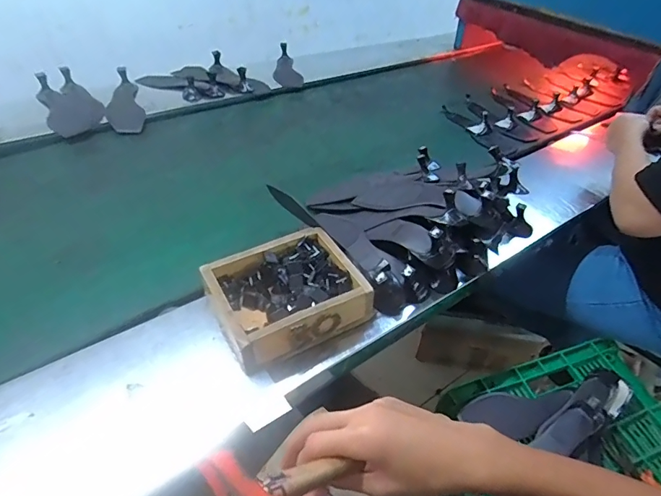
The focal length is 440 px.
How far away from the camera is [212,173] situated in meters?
0.913

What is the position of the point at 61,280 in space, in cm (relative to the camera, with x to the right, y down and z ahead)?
(-40.1, 4.9, 69.8)

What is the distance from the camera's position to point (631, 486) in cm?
34.5

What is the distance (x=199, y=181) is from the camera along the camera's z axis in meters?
0.894

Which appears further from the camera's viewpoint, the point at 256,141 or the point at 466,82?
the point at 466,82

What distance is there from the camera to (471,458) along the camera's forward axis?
31.5 centimetres

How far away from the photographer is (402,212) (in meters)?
0.690

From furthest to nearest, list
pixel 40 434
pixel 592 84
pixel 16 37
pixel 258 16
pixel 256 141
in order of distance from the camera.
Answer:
pixel 258 16 → pixel 16 37 → pixel 592 84 → pixel 256 141 → pixel 40 434

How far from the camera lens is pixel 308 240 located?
636 mm

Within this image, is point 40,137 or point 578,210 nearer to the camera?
point 578,210

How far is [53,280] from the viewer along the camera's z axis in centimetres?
69.8

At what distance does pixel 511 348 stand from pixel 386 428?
1.101m

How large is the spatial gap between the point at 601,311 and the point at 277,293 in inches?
24.61

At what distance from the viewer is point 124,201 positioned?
2.691ft

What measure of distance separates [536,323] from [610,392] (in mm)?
273

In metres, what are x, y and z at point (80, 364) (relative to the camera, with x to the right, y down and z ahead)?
(-0.294, 0.138, 0.548)

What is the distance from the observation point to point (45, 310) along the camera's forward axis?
65.7cm

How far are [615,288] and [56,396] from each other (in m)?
0.894

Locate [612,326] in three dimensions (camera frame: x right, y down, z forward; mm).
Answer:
(542, 150, 790)

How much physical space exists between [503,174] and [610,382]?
1.306 feet

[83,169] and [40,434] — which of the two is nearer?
[40,434]

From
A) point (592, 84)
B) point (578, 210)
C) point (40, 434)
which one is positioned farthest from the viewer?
point (592, 84)

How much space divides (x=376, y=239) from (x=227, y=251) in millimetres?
256
